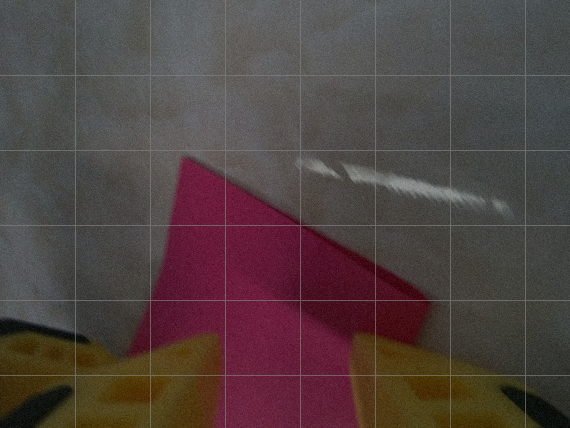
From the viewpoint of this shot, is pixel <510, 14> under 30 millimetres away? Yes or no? No
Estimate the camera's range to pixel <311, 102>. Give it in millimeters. 94
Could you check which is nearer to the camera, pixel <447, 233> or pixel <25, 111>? pixel <447, 233>
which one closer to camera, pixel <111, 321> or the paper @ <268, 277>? paper @ <268, 277>
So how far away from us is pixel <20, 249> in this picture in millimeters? 241
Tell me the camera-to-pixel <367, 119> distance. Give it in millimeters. 85
